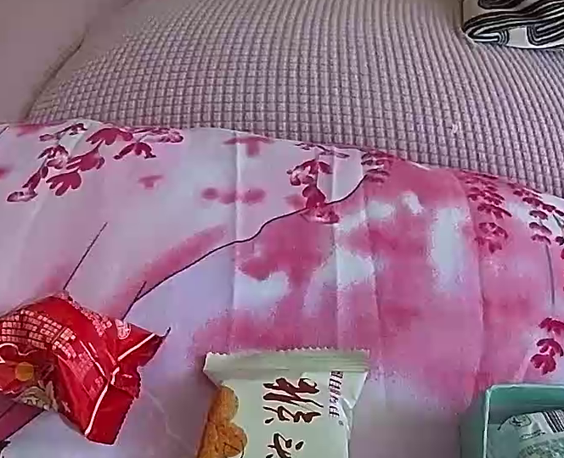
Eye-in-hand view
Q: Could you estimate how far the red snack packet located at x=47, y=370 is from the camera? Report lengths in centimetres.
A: 16.4
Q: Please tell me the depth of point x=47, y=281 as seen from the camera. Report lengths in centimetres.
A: 23.3
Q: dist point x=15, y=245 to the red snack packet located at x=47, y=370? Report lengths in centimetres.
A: 10.9
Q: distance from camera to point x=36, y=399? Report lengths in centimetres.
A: 17.9
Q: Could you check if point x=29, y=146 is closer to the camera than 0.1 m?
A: Nope.
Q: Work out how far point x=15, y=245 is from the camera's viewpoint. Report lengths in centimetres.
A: 24.7
